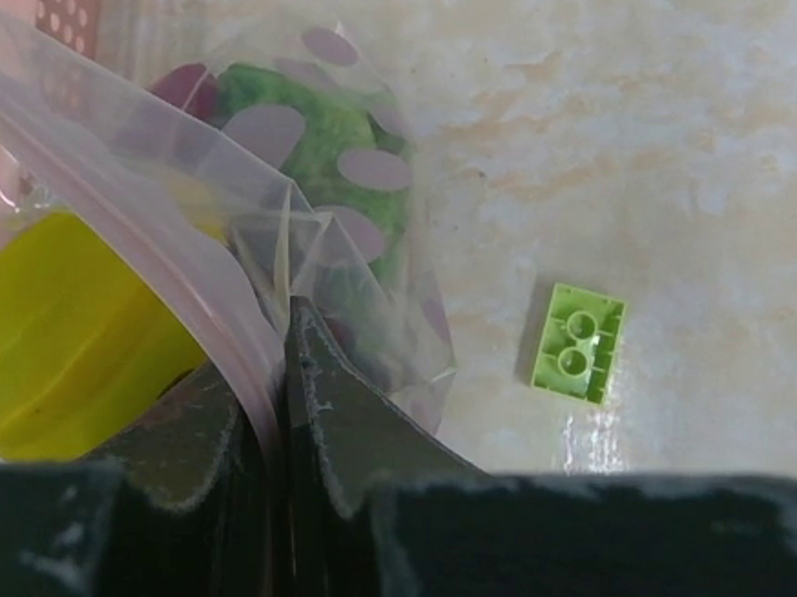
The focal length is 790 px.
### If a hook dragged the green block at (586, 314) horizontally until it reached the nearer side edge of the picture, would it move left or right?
right

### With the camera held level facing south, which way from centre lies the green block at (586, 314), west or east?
west

